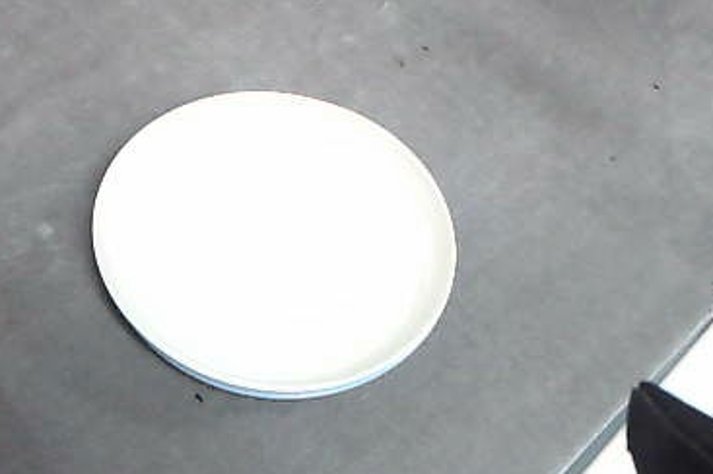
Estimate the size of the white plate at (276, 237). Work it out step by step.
Physical span: about 20.7 cm
Opposite edges: (94, 244), (453, 244)
Apparent span = 453 - 94 = 359 px
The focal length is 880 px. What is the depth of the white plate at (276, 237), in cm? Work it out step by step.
Depth = focal length * physical span / apparent span = 880 * 20.7 / 359 = 50.7 cm
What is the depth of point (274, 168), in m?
0.538
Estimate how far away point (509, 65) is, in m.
0.623
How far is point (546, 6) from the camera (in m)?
0.660
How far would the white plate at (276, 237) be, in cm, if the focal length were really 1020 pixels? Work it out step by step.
Depth = focal length * physical span / apparent span = 1020 * 20.7 / 359 = 58.8 cm
